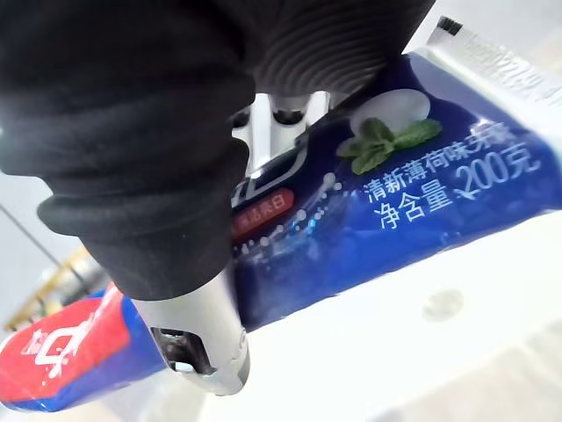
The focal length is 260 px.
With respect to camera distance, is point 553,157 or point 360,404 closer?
point 553,157

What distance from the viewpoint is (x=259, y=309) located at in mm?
88

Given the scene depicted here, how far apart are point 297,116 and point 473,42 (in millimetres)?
62

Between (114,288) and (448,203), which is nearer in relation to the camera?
(448,203)

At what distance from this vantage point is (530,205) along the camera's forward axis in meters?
0.068

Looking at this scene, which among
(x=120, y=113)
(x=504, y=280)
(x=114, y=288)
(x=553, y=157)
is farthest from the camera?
(x=504, y=280)

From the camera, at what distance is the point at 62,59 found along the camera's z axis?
4.0 cm

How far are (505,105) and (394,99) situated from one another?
0.029 meters

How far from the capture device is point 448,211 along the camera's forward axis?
7.4 centimetres

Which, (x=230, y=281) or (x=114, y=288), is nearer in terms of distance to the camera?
(x=230, y=281)

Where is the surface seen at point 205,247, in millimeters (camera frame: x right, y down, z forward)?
(-17, 7, 68)

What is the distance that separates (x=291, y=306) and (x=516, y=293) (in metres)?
0.318

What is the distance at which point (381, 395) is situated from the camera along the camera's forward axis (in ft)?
1.025

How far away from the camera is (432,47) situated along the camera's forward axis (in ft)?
0.278

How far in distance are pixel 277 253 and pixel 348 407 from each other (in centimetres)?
32.6

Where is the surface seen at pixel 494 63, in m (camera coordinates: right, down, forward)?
(0.066, -0.046, 0.079)

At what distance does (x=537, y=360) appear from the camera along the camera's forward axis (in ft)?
0.708

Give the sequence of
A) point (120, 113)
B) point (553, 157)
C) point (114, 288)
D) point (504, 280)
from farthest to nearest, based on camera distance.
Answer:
1. point (504, 280)
2. point (114, 288)
3. point (553, 157)
4. point (120, 113)

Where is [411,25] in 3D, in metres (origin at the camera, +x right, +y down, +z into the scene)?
(0.036, -0.050, 0.070)

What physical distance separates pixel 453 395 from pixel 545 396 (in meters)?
0.082

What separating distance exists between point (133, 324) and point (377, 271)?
9.0 centimetres

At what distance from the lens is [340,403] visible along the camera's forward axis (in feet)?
1.057

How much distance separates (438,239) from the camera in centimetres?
7.5
